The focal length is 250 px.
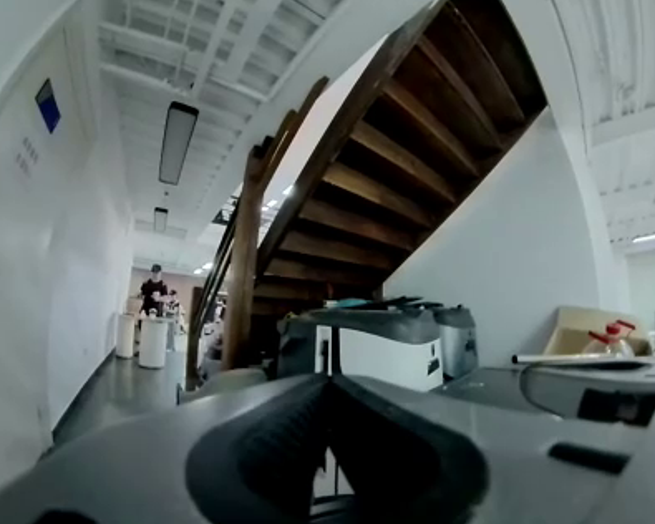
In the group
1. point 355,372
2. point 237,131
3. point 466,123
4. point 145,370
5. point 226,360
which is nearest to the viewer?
point 355,372

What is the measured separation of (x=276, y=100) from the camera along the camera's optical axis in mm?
1416

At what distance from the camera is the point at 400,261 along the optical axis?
2245 millimetres

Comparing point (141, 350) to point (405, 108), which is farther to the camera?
point (141, 350)

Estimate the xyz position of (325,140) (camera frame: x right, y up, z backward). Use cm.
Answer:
(-1.0, 65.3, -124.9)

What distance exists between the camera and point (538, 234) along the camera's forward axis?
4.661 feet

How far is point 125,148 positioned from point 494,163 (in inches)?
136.23

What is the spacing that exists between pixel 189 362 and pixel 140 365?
120.4cm

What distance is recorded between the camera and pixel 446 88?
1.110 metres

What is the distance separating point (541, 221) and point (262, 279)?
2.115 m

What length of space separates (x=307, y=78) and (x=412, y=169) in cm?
84.1

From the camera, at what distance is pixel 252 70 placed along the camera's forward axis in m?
1.362

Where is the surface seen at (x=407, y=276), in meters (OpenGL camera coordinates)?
(0.713, -0.130, -2.185)

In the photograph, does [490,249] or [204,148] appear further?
[204,148]

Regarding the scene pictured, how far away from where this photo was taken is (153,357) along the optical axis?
10.553 feet

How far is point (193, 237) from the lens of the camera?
451.0 centimetres

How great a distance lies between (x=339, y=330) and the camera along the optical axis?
3.026ft

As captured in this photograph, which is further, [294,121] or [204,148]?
[204,148]

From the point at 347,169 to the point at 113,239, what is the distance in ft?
10.363

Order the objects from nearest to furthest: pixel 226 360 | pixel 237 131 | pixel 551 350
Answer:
pixel 551 350 → pixel 226 360 → pixel 237 131

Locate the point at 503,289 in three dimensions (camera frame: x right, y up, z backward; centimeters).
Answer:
(124.9, -20.6, -156.5)

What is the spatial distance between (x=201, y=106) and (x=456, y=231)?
7.582 ft

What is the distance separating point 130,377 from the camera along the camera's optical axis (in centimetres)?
261.7
